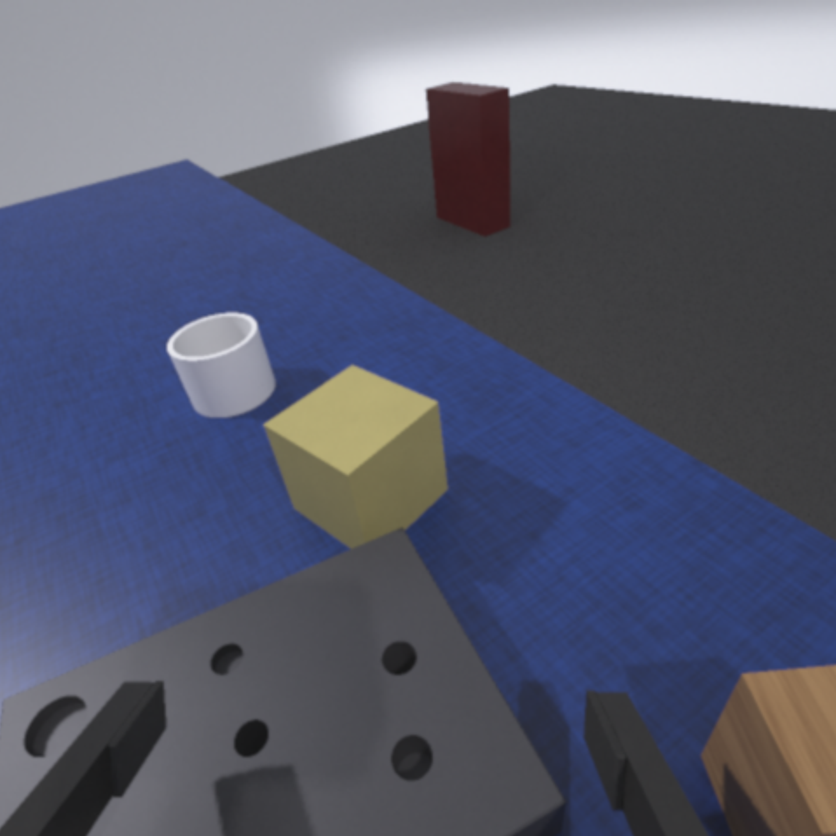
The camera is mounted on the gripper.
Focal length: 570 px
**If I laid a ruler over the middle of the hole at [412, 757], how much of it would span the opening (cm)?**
1.0 cm

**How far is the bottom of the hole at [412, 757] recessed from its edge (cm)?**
1.1 cm

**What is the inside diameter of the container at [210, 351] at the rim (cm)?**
4.0 cm

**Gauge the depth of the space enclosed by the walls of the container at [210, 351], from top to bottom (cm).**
2.7 cm

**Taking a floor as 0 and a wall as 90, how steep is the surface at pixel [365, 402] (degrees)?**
0 degrees

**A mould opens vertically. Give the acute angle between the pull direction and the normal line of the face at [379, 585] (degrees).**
0 degrees

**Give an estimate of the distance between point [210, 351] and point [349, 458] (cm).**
16.0 cm

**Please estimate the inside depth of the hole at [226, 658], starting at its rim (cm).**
0.4 cm

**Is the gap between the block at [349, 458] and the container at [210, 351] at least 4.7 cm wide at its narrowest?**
yes

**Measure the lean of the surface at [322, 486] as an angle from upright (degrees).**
0 degrees

